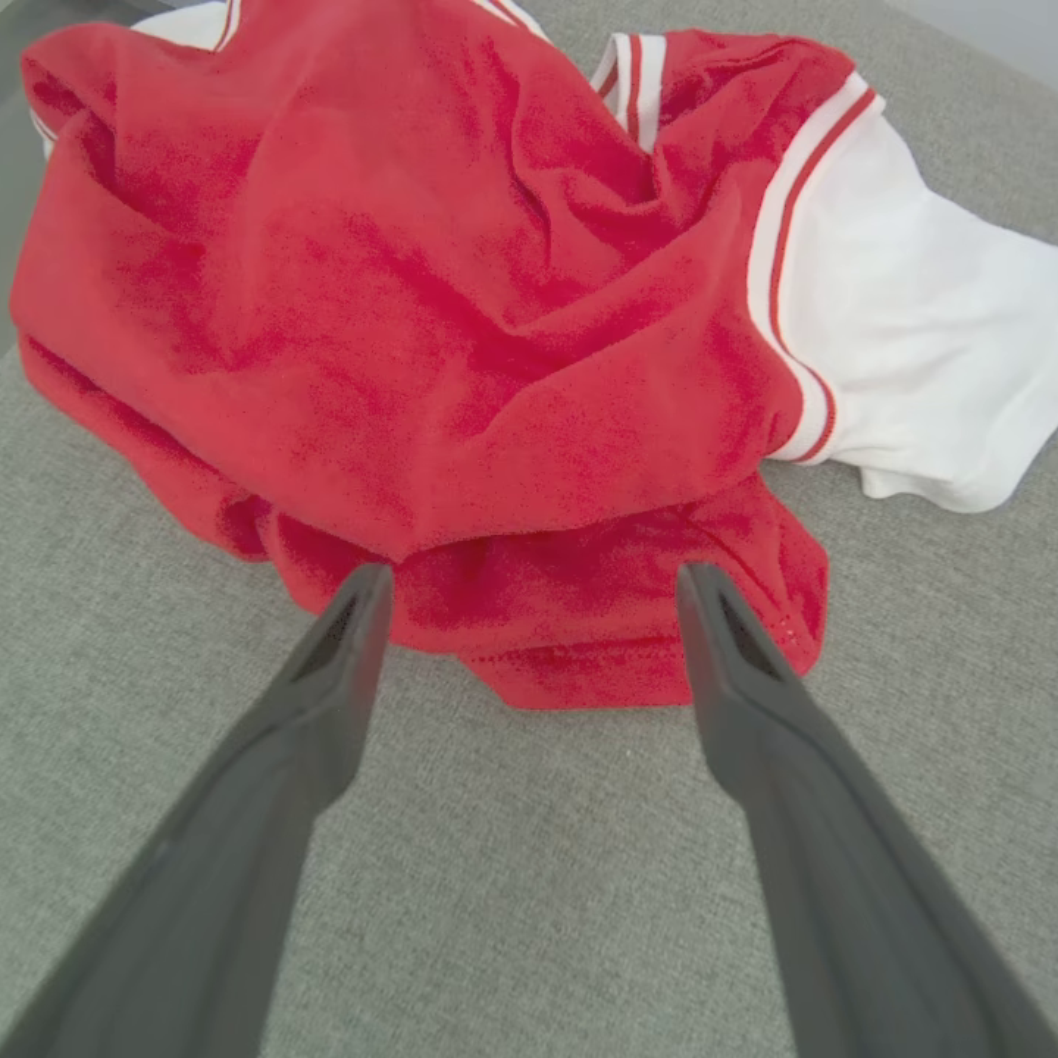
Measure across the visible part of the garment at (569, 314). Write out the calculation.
Real span ~ 16.7 cm
Opposite edges: (550, 707), (581, 74)
Span in pixels = sqrt((581 - 550)**2 + (707 - 74)**2) = 634 px
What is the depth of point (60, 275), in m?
0.162
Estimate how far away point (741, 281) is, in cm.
18.5
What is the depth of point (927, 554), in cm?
18.8
